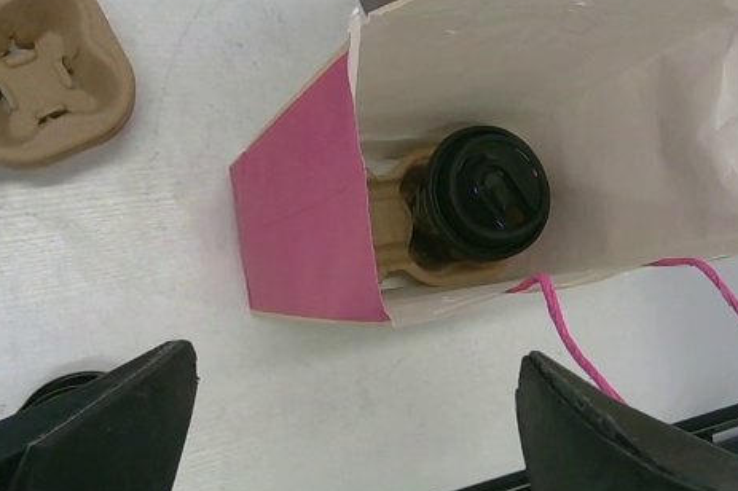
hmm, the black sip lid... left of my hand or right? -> right
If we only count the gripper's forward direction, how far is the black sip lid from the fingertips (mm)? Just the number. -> 219
